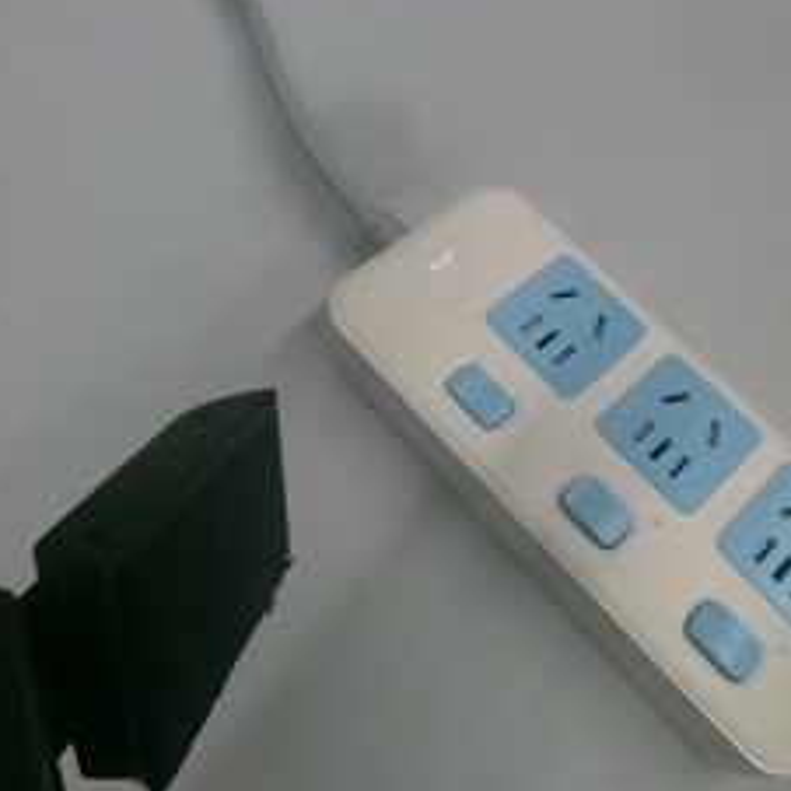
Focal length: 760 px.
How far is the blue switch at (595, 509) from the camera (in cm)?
18.5
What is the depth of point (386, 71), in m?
0.280
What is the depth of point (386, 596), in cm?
19.9
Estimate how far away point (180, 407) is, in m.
0.214
